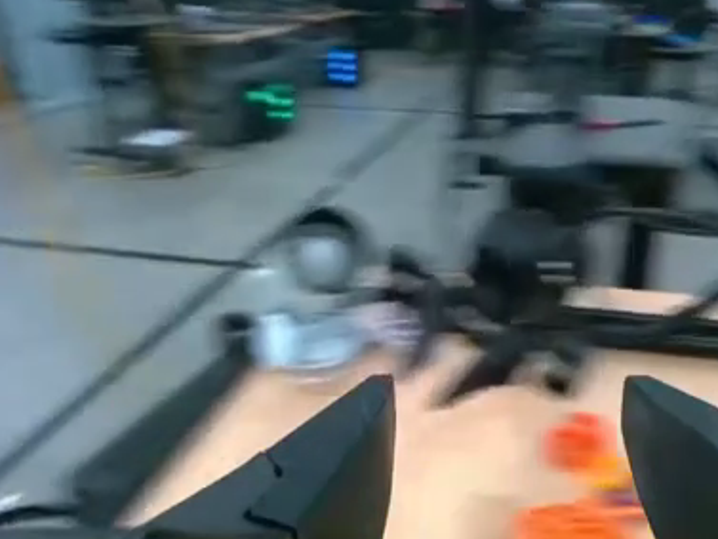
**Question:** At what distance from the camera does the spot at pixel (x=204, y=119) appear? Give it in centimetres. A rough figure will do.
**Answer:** 520

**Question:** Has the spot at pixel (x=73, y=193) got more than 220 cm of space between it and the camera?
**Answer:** yep

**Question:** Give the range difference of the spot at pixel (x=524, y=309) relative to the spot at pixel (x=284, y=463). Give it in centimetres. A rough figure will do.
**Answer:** 37

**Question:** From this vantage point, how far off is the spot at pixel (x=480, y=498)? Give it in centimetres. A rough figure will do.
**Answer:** 57

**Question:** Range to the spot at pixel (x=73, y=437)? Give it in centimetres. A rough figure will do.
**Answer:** 210

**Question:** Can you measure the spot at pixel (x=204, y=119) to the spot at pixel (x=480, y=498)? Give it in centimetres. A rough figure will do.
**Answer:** 502

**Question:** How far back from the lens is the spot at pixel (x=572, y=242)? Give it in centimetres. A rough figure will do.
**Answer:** 44

